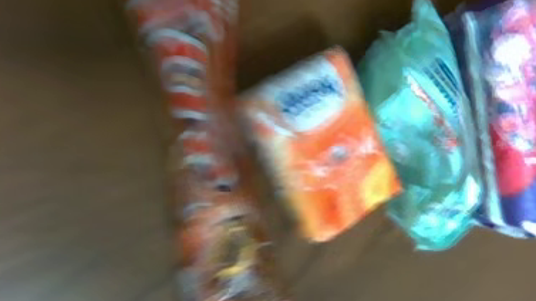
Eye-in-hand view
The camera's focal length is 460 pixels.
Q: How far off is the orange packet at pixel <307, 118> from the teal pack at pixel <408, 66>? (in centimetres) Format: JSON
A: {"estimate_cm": 5.1}
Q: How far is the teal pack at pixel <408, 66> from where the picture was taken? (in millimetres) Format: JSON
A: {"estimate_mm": 202}
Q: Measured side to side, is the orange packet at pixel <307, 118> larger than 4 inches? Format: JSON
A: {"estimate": false}
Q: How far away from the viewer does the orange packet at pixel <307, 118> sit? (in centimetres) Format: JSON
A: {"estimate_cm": 19.6}
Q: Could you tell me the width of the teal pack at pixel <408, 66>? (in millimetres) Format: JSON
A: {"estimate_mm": 44}
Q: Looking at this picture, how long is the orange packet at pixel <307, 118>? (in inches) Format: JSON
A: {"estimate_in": 2.9}
